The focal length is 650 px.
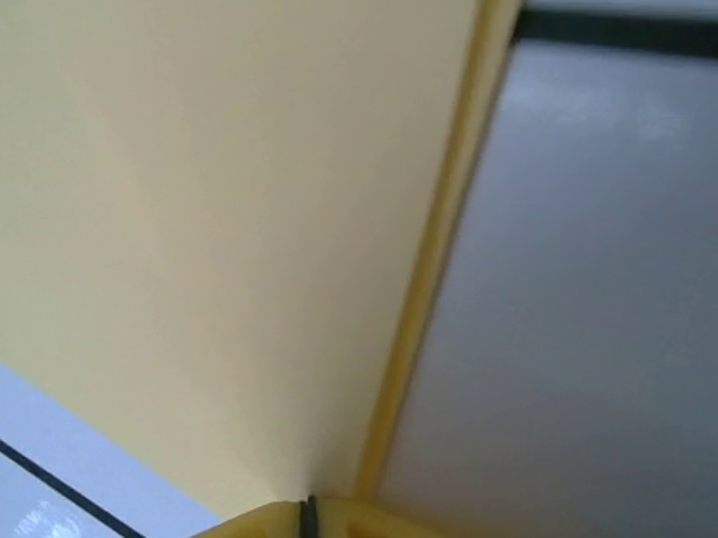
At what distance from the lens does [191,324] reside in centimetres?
10.1

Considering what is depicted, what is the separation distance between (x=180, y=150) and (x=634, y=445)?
0.229ft

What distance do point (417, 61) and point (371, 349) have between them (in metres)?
0.036

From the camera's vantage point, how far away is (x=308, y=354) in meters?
0.091

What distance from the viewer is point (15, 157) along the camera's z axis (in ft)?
0.373

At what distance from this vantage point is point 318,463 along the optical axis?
0.095m

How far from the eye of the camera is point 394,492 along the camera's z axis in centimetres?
9.0

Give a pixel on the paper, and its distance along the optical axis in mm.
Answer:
[216,190], 92 mm

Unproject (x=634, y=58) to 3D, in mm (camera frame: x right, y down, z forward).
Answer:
(26, -20, 64)

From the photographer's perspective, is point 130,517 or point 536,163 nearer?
point 536,163

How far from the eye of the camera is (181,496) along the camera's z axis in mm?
113

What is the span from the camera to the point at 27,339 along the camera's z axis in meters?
0.126

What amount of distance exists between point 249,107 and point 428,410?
4.6 cm

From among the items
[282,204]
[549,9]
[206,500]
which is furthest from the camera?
[206,500]

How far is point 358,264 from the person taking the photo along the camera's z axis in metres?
0.084

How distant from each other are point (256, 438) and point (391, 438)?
0.080ft

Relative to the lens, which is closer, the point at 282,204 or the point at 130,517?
the point at 282,204

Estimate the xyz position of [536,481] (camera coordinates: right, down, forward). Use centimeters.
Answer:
(2.1, 2.5, 7.9)
